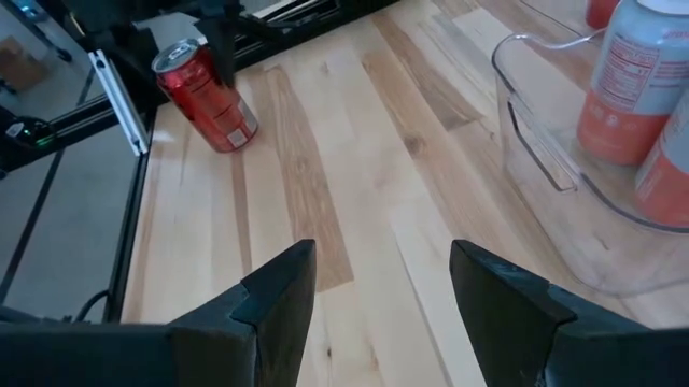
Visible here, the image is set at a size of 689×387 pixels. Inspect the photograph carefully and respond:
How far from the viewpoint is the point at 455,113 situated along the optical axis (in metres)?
0.363

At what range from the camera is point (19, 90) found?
321.9cm

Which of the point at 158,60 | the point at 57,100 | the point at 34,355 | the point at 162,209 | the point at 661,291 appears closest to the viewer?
the point at 34,355

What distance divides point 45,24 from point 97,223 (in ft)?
8.750

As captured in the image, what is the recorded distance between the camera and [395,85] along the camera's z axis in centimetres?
41.8

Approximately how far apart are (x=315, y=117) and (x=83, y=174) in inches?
92.07

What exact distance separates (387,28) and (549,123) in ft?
0.915

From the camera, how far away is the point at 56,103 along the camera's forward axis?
2.852m

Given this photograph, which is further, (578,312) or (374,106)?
(374,106)

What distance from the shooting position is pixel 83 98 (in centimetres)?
274.9

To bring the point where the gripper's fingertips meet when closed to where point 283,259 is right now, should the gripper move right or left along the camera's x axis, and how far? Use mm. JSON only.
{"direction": "left", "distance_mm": 27}

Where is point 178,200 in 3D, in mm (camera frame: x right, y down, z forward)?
(-203, 5, 412)

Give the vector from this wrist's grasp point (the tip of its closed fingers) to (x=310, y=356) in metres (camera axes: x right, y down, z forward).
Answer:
(-0.040, 0.101, 0.151)

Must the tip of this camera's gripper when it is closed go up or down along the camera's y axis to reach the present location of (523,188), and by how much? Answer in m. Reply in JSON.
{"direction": "up", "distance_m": 0.025}

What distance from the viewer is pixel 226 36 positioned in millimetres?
342

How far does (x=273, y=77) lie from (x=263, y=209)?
239 millimetres

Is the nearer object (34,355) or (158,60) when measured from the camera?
(34,355)

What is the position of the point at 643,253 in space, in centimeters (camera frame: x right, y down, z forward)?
(20.1, 3.9, 23.7)

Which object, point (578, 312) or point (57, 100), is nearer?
point (578, 312)

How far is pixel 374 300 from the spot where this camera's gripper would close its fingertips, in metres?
0.175

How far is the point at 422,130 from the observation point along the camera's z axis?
362 millimetres

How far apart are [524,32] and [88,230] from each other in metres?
2.115

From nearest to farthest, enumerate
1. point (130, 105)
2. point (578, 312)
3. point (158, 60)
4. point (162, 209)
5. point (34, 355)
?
point (34, 355), point (578, 312), point (158, 60), point (162, 209), point (130, 105)

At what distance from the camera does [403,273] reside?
10.91 inches

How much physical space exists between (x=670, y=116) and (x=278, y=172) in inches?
13.03

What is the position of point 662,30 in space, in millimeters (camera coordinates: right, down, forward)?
(172, -92, 191)

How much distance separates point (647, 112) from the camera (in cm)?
22.4
